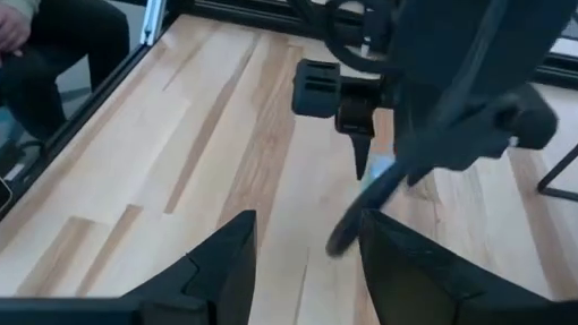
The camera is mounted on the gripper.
[INFO] estimated 3D distance, the point at (x=193, y=313) to the point at (x=218, y=240): 0.032 m
[INFO] farther from lens, the point at (x=118, y=160) or the point at (x=414, y=263): the point at (x=118, y=160)
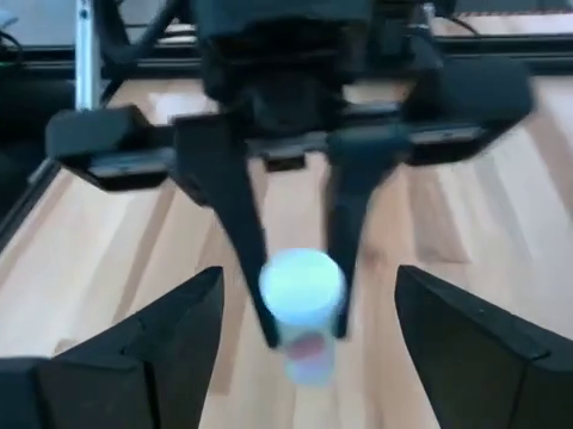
[INFO] estimated 3D distance, the point at (x=142, y=230) to the point at (x=134, y=66): 0.298 m
[INFO] farther from lens, the point at (x=142, y=230) or the point at (x=134, y=66): the point at (x=134, y=66)
